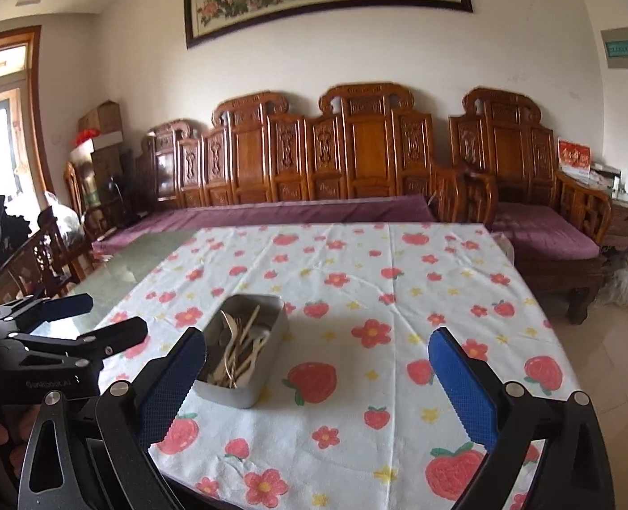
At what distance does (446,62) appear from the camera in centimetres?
110.9

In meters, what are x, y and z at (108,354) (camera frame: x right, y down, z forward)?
(-0.115, 0.056, 0.115)

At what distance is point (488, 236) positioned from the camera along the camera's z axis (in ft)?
2.311

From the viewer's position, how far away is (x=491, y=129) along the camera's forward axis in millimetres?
1158

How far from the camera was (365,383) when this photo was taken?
1.205ft

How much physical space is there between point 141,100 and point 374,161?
1.815m

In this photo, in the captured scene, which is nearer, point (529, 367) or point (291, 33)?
point (529, 367)

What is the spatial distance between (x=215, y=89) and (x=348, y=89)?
0.861m

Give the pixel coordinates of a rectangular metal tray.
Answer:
(270,324)

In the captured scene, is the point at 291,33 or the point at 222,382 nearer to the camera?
the point at 222,382

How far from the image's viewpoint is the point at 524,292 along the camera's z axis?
0.468 metres

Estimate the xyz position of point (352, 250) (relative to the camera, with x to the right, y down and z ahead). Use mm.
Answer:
(101, -13, 724)

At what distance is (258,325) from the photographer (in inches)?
19.65

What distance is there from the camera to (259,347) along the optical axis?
0.433 meters

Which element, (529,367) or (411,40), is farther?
(411,40)

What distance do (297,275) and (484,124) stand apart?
52.36 inches

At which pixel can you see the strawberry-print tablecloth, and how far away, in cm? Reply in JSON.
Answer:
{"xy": [363, 266], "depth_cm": 65.2}

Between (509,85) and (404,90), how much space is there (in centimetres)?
66.6

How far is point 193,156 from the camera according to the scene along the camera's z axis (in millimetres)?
1640
